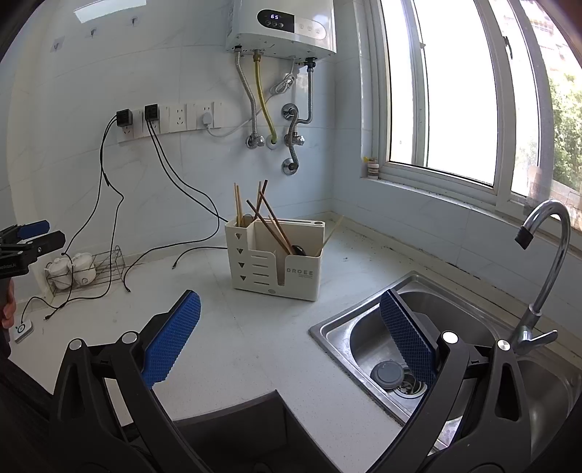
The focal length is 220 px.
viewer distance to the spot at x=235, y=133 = 67.1 centimetres
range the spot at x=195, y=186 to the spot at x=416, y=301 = 74.2 centimetres
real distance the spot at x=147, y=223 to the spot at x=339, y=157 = 76.4 centimetres
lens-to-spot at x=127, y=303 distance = 44.8 centimetres
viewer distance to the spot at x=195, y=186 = 66.8 centimetres
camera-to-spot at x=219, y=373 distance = 31.0 centimetres
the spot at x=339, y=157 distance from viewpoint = 87.6 centimetres
